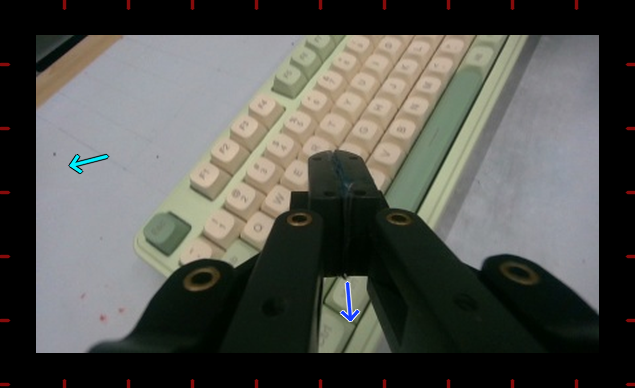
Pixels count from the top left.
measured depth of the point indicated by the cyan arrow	0.24 m
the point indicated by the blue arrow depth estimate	0.13 m
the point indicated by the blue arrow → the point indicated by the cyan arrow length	0.26 m
